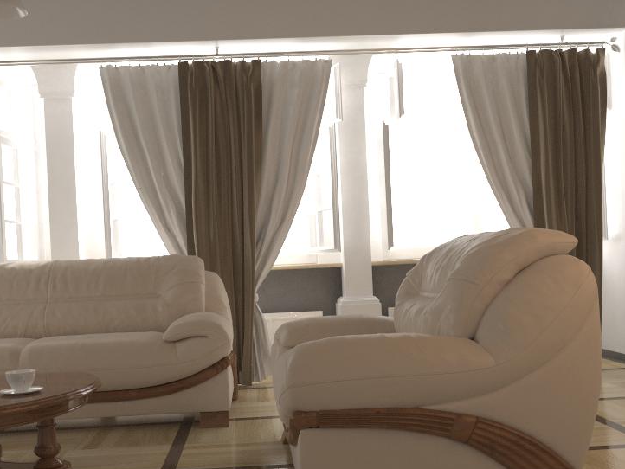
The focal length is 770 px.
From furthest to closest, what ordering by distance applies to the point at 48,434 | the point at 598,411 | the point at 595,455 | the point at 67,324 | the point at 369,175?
the point at 369,175, the point at 67,324, the point at 598,411, the point at 595,455, the point at 48,434

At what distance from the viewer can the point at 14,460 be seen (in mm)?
3287

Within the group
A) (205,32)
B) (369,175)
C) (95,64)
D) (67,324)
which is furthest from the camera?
(369,175)

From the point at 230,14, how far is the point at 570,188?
259 cm

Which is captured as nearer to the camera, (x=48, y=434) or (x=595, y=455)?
(x=48, y=434)

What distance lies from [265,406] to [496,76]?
9.22ft

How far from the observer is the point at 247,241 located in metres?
5.14

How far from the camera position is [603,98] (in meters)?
5.40

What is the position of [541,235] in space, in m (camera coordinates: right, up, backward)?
(0.76, -0.01, -2.57)

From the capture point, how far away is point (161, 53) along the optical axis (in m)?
5.32

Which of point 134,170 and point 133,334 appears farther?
point 134,170

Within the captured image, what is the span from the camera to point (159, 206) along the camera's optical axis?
5245mm

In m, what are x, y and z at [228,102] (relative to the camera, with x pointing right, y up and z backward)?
(-0.56, 0.89, -5.20)

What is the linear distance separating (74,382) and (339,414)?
113 centimetres

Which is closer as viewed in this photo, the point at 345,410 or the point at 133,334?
the point at 345,410

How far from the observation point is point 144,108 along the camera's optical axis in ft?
17.1

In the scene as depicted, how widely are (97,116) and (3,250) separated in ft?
4.27

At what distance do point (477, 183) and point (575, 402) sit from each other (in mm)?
3971

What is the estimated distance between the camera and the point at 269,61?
567cm

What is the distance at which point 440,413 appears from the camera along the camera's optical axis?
2.34 meters

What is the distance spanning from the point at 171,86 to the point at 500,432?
3643mm

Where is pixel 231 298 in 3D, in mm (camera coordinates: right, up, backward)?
(-547, -436, -5156)

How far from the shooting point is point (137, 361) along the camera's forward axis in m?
3.77
